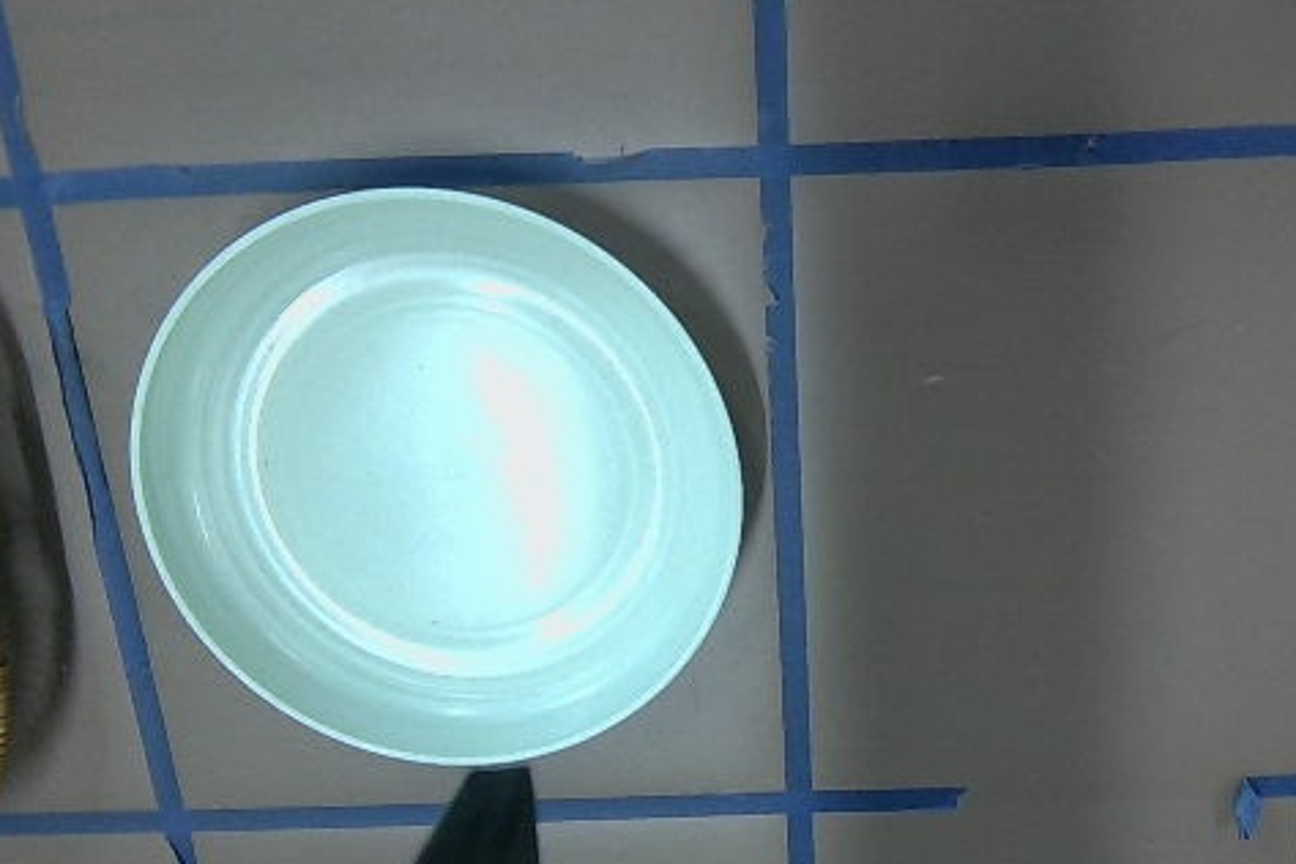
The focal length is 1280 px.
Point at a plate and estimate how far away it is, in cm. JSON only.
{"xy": [436, 449], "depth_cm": 42.9}
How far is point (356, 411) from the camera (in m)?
0.42
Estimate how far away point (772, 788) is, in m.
0.48
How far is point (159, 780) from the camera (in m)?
0.48
